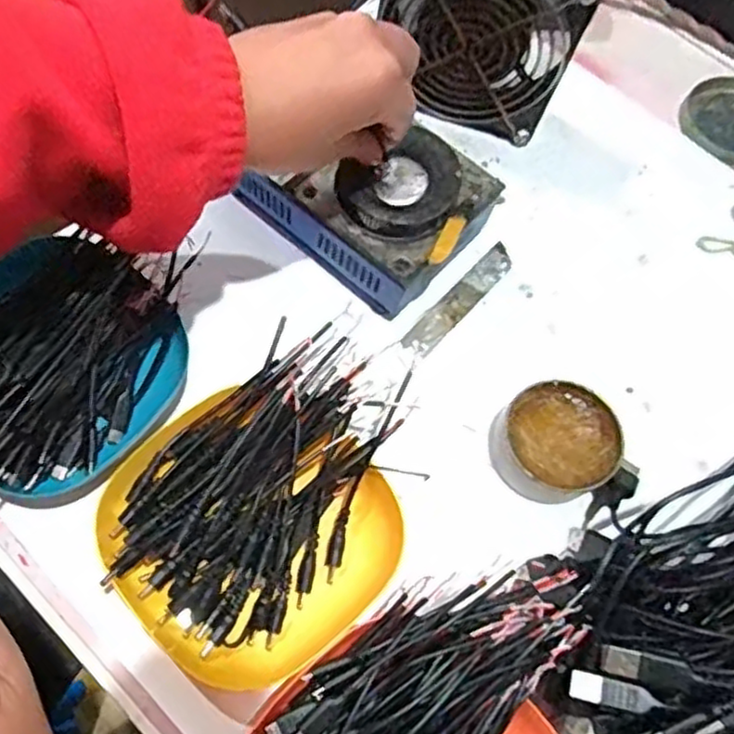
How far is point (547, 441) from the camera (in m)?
0.386
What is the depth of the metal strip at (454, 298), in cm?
44.0
